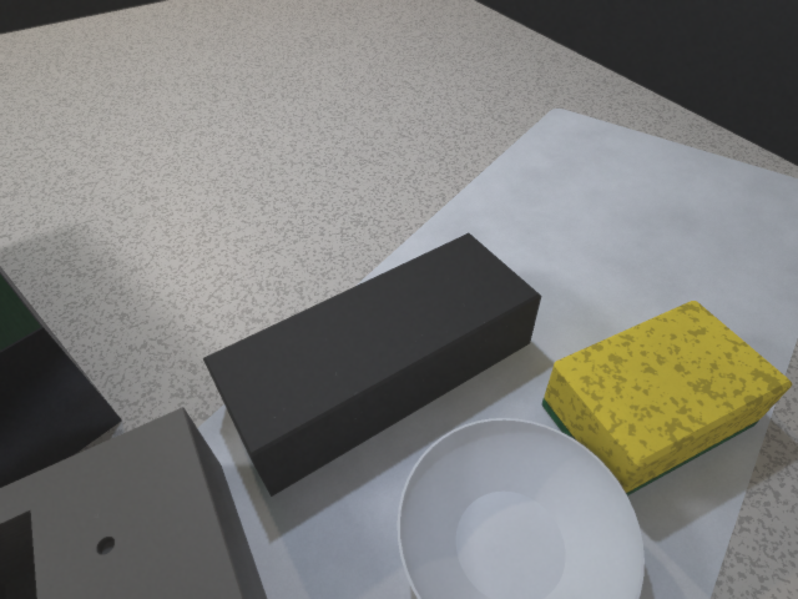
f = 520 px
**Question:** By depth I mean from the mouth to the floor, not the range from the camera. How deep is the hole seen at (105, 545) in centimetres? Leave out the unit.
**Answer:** 0.4

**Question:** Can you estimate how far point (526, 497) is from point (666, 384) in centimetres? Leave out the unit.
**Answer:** 7.8

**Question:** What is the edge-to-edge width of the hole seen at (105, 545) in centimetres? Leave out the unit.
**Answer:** 0.6

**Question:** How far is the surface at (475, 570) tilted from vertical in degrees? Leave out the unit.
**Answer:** 90

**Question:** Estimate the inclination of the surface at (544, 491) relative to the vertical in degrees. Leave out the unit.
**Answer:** 57

